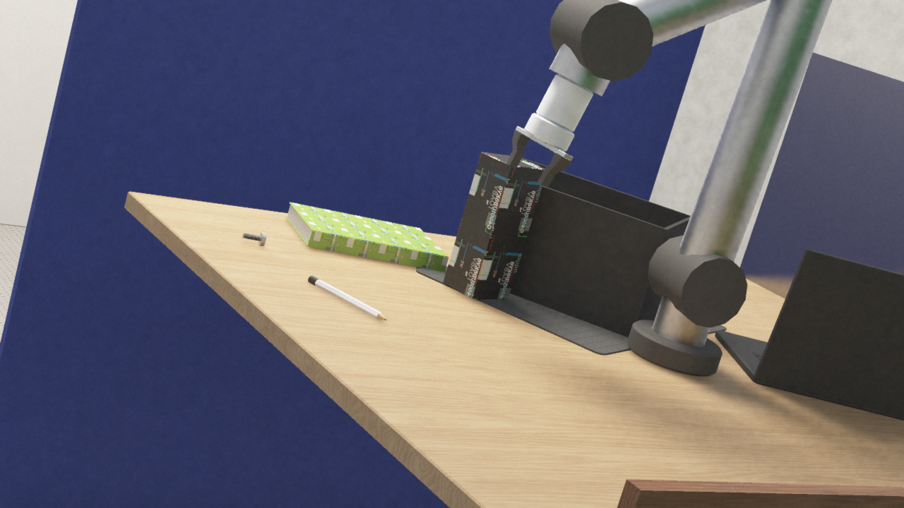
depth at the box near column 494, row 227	7 ft
